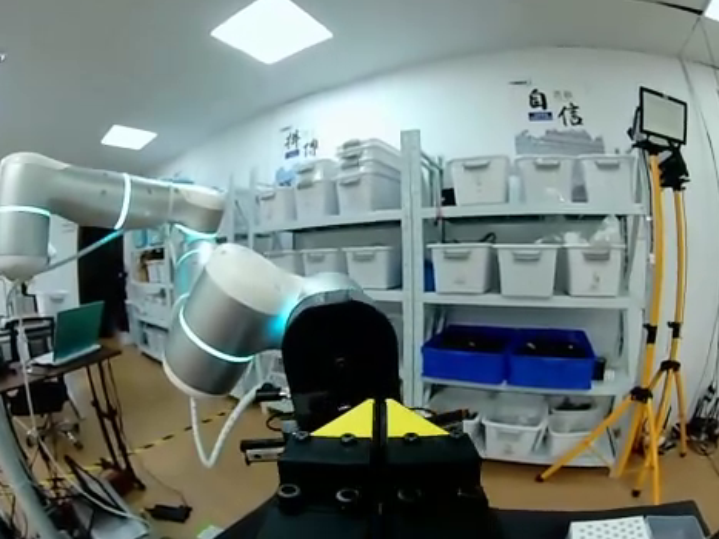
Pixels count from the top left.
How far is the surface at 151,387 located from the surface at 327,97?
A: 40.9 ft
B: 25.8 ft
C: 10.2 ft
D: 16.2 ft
C
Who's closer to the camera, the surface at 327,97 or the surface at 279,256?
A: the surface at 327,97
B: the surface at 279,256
B
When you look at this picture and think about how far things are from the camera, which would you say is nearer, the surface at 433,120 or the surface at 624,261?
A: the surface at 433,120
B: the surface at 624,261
B
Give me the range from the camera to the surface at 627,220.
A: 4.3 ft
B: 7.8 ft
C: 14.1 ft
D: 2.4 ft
A
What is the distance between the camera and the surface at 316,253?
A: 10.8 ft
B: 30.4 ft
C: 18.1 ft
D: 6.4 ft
D
